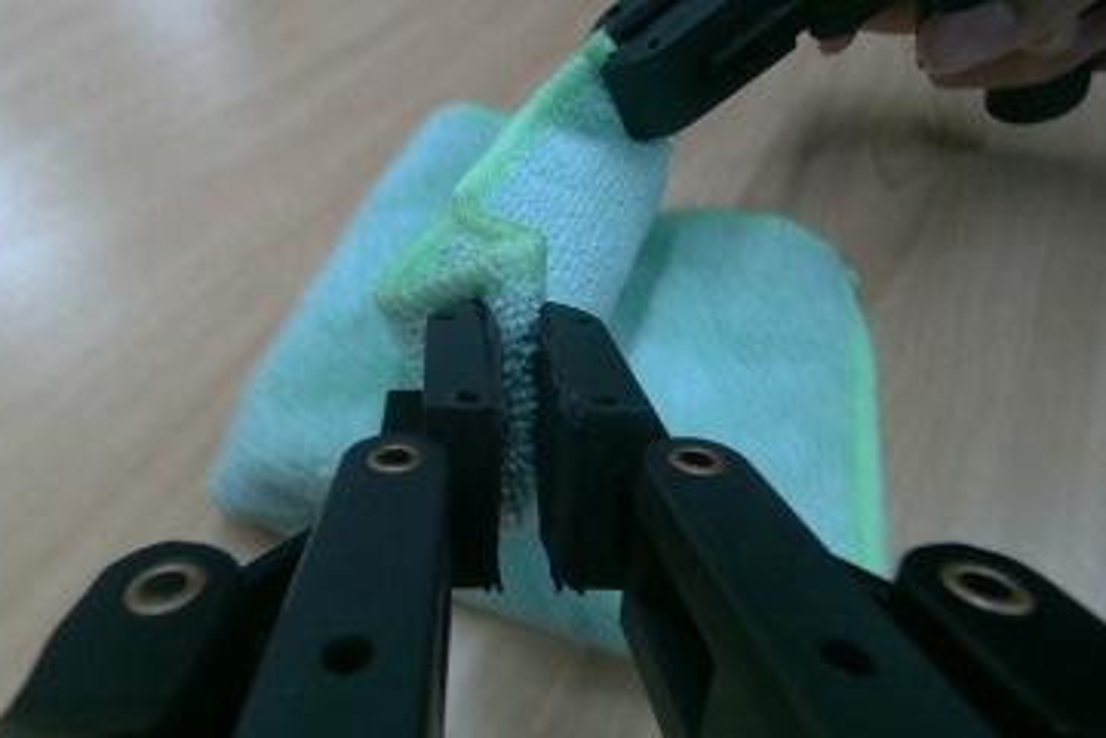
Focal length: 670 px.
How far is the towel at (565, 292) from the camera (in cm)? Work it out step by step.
Actual span: about 14.6 cm
Endpoints: (319, 276), (858, 312)
Span in pixels = sqrt((858 - 319)^2 + (312 - 276)^2) = 540 px
Distance = focal length * actual span / span in pixels = 670 * 14.6 / 540 = 18.1 cm
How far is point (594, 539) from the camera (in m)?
0.081
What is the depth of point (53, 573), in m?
0.141
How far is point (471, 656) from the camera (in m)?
0.129
